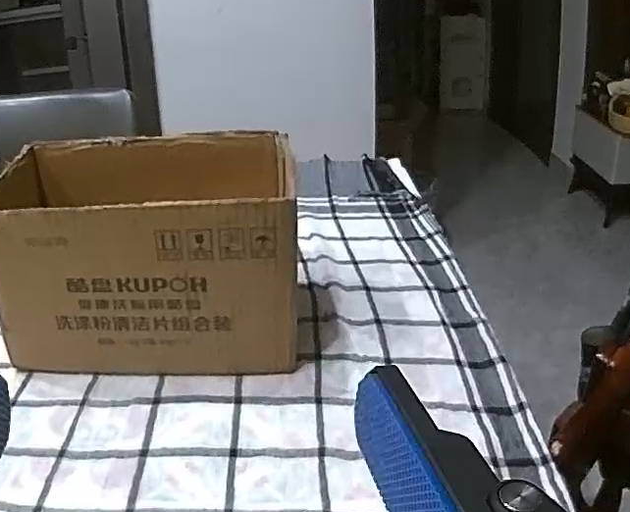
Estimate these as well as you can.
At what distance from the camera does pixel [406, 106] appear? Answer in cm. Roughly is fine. 347 centimetres or so.
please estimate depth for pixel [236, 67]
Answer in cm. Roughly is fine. It's about 154 centimetres away.
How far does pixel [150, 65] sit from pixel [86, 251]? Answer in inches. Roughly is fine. My estimate is 50 inches.
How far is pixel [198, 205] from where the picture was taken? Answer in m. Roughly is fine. Around 0.39 metres.
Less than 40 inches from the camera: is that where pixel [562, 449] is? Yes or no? yes
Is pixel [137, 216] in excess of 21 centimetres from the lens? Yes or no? yes
